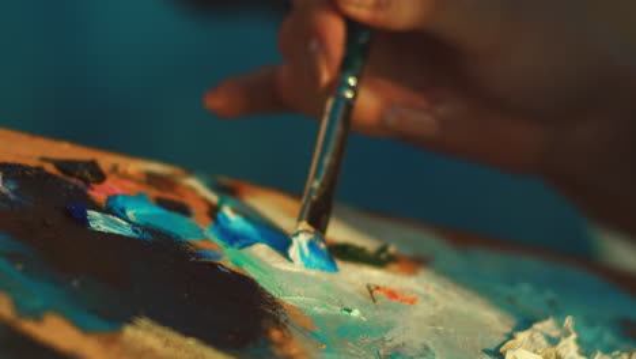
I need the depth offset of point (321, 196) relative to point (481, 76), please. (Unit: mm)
Approx. -85 mm.
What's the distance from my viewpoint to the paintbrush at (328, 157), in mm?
Approx. 294 mm.
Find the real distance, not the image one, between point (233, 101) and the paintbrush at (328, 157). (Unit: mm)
Approx. 121 mm.
